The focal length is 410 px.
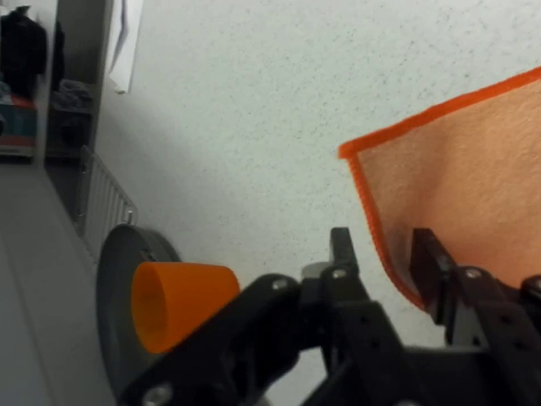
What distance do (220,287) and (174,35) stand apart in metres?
0.301

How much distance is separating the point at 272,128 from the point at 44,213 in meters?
0.741

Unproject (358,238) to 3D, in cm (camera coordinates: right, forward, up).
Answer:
(6.2, 28.8, -2.5)

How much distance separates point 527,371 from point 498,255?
12.2 centimetres

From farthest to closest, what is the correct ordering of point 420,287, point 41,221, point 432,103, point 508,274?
point 41,221, point 432,103, point 508,274, point 420,287

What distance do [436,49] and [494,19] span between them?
34mm

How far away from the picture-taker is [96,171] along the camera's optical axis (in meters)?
0.731

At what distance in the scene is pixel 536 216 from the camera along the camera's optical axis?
0.178 m

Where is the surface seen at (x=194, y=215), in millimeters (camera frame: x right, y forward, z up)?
(-85, 473, -14)

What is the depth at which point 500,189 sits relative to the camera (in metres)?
0.181

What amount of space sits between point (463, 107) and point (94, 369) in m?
0.617

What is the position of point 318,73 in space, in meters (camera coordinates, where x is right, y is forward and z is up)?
(0.037, 0.312, 0.098)

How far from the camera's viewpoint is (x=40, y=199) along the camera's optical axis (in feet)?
3.171

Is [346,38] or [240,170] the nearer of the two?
[346,38]

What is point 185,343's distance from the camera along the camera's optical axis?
98mm

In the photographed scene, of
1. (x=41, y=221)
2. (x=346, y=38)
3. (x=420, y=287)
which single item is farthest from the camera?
(x=41, y=221)

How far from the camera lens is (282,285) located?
0.119 m

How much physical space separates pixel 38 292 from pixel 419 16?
716mm

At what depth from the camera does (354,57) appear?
284mm

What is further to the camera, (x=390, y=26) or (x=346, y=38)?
(x=346, y=38)

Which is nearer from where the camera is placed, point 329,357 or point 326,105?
point 329,357

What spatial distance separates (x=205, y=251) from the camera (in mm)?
456

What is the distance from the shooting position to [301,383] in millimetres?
341
